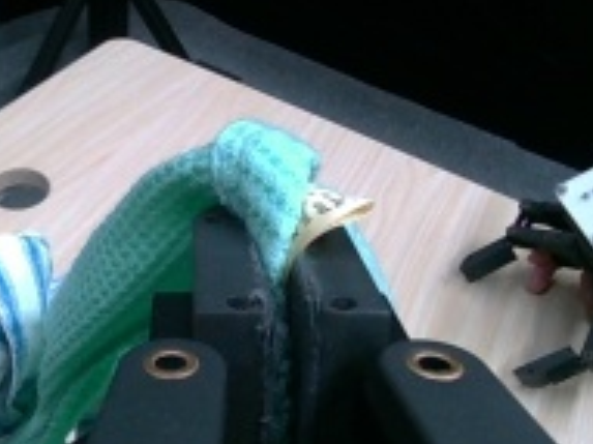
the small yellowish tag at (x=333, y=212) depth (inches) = 4
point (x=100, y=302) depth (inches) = 5
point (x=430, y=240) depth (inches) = 22
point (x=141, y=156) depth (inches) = 23
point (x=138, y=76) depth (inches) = 26
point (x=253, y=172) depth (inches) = 4
